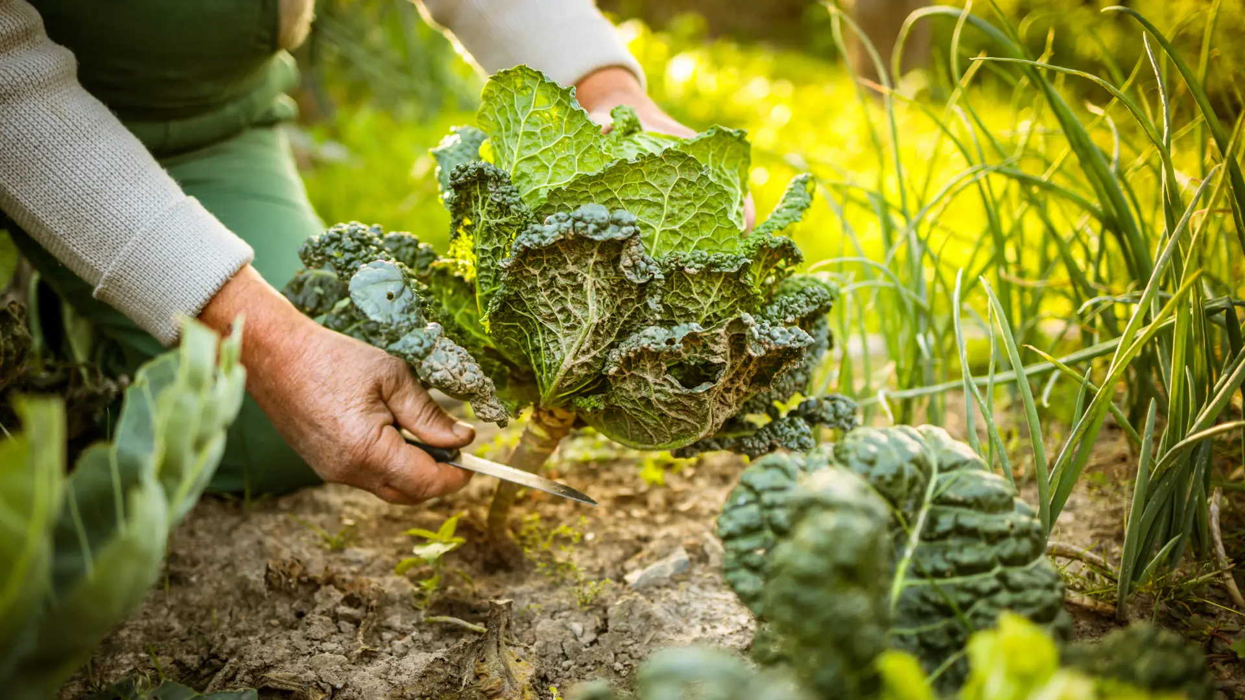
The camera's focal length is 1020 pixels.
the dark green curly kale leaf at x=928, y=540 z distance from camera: 48 centimeters.
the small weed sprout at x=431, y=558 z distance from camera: 67 centimeters.
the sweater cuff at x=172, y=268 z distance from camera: 65 centimeters.
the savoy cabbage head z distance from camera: 57 centimeters.
